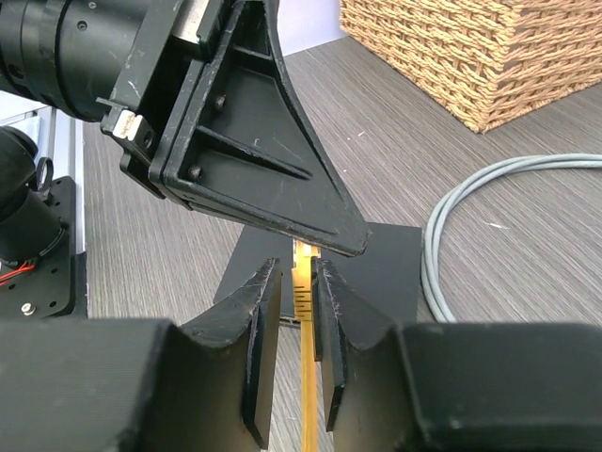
What depth would a depth sensor at the camera report for the spot at [530, 56]?
(a) 14.3 in
(b) 7.4 in
=> a
In this picture, how far from the camera is the spot at [335, 216]?
(a) 1.2 in
(b) 3.5 in
(c) 5.9 in
(d) 2.1 in
=> c
So is the spot at [39, 432] further from the camera than 2 in, would you say?
(a) Yes
(b) No
=> b
